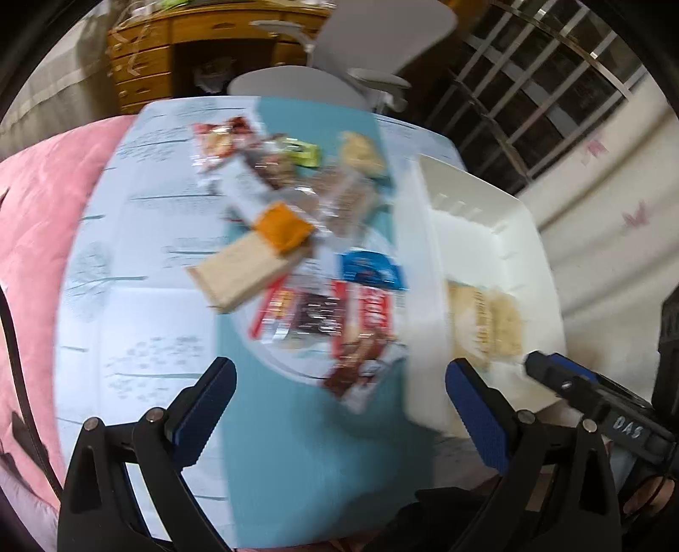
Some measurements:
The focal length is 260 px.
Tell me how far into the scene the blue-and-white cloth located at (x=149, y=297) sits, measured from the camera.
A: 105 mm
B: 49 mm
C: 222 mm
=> C
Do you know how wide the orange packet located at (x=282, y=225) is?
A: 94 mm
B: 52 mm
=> B
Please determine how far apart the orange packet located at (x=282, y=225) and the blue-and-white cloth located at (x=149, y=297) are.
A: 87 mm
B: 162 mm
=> B
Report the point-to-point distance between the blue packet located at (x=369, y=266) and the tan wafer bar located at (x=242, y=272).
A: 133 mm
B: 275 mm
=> A
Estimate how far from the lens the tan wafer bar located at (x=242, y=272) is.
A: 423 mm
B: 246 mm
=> B
